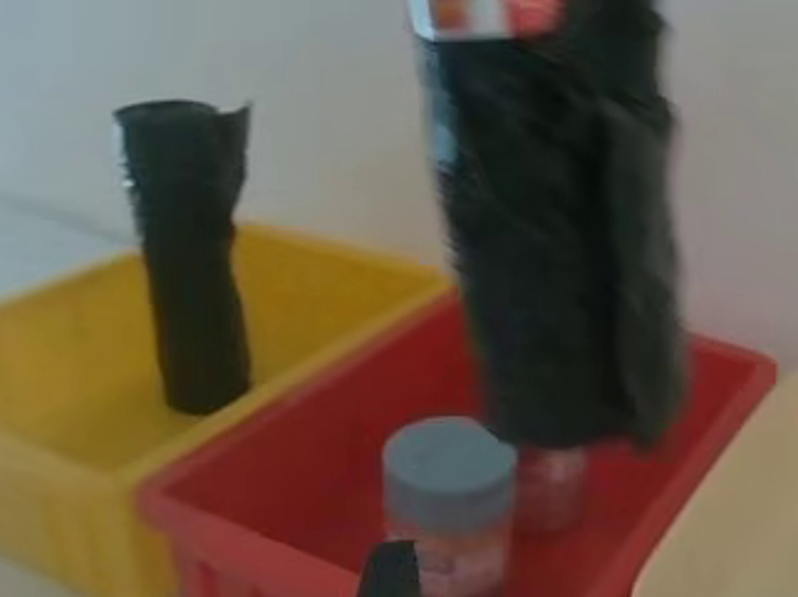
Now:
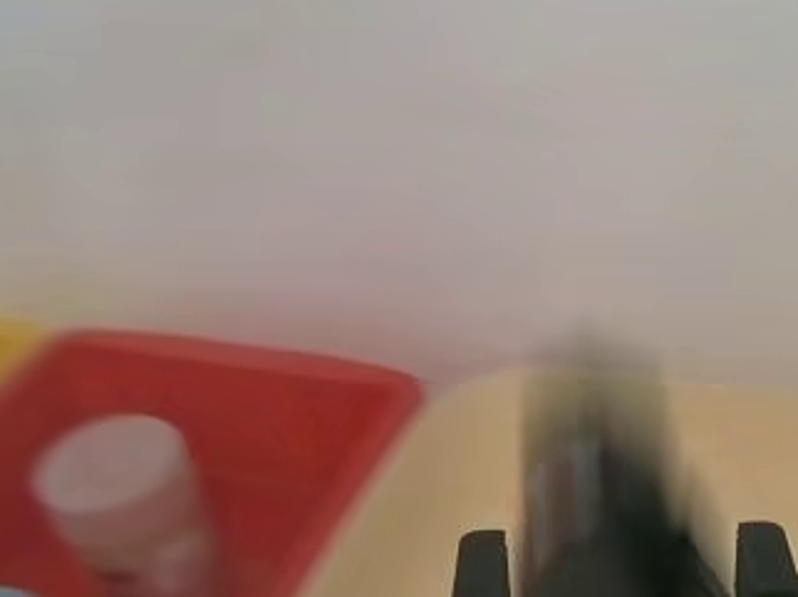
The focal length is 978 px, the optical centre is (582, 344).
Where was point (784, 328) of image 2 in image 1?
out of view
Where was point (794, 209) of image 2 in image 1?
out of view
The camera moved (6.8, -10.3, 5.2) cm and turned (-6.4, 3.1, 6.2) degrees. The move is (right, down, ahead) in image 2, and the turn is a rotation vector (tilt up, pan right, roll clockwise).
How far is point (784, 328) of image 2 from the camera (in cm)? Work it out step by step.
In image 1: out of view, so can't triangulate
Depth by eye ≈ 44.1 cm
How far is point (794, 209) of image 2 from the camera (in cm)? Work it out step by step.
In image 1: out of view, so can't triangulate
Depth by eye ≈ 40.7 cm
